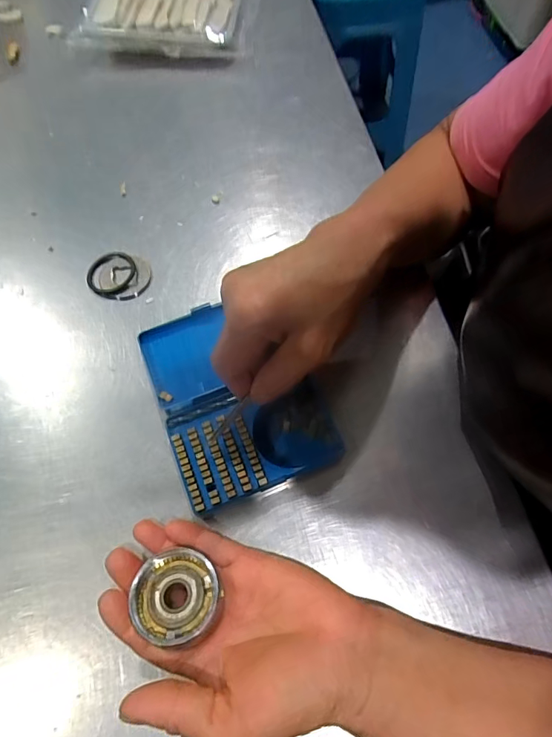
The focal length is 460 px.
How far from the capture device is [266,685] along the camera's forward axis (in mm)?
207

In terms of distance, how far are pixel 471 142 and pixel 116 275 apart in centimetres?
28.8

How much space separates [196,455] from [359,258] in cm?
15.7

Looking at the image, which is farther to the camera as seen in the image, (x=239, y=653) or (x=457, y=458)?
(x=457, y=458)

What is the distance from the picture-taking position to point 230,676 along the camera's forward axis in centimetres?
22.0

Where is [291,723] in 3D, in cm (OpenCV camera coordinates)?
(0.7, 15.7, 20.2)

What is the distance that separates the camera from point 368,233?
25.9cm

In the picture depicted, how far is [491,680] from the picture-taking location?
22.1 centimetres

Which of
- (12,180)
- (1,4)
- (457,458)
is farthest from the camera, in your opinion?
(1,4)

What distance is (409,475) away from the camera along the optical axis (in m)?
0.307

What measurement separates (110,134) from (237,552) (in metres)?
0.415

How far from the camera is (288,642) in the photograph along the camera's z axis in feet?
0.734

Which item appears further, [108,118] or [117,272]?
[108,118]

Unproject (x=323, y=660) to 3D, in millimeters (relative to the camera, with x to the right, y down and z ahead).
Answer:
(22, 138, 216)

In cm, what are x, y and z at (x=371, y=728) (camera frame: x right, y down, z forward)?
(4.4, 16.5, 20.9)

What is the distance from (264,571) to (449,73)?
1.826 metres

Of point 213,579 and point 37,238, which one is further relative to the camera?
point 37,238

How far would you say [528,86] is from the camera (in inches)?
10.57

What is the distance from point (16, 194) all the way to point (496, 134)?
0.404 m

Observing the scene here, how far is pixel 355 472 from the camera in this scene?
1.004 feet

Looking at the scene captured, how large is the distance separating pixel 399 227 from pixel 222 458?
7.04 inches

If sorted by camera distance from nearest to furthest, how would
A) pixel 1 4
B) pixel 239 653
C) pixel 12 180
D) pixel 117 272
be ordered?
1. pixel 239 653
2. pixel 117 272
3. pixel 12 180
4. pixel 1 4

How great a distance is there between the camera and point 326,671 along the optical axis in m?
0.212
